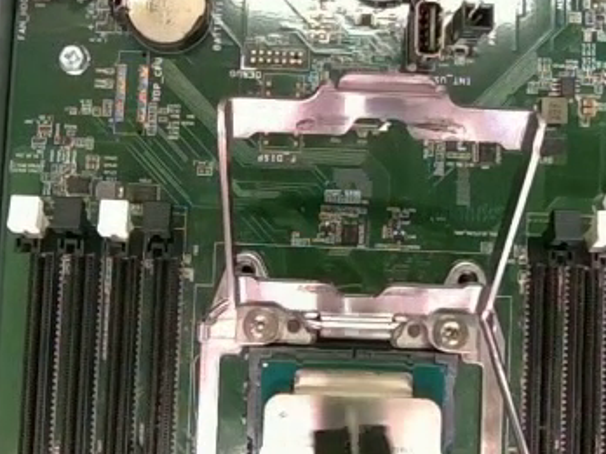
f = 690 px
distance from the point at (518, 37) to the cpu at (343, 404): 4 inches
the cpu at (343, 404) z-depth: 7 inches
distance the point at (166, 35) to the point at (282, 378): 3 inches
distance camera to the point at (518, 37): 7 inches
the point at (434, 73) z-depth: 7 inches
